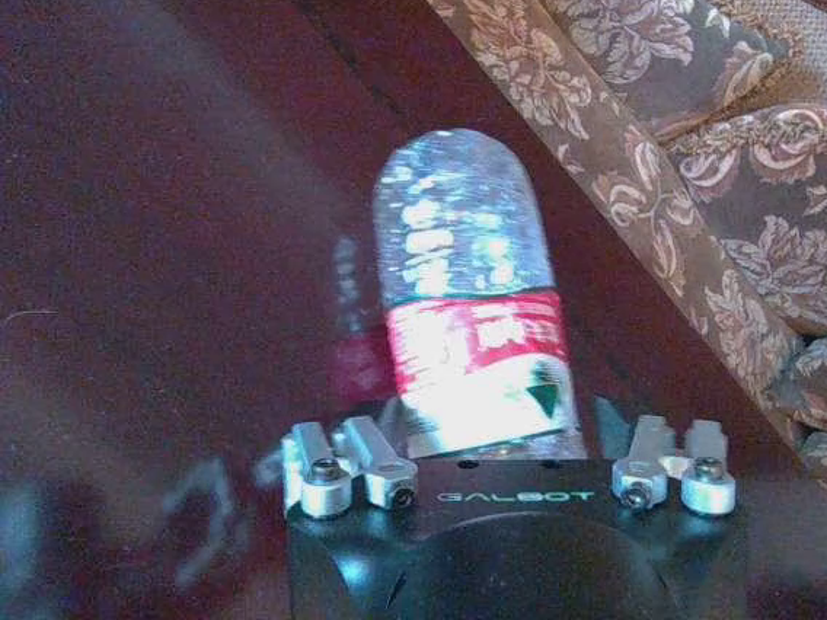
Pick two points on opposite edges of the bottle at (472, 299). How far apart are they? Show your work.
True span ≈ 6.3 cm
Edges: (386, 314), (554, 286)
Apparent span = √((554 − 386)² + (314 − 286)²) = 170 px
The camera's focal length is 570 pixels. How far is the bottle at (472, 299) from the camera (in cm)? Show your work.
Distance = focal length × true span ÷ apparent span = 570 × 6.3 ÷ 170 = 21.1 cm
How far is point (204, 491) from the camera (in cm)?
17.9
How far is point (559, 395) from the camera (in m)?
0.190
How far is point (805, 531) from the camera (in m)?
0.353
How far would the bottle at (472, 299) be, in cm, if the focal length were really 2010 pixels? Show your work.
Distance = focal length × true span ÷ apparent span = 2010 × 6.3 ÷ 170 = 74.5 cm
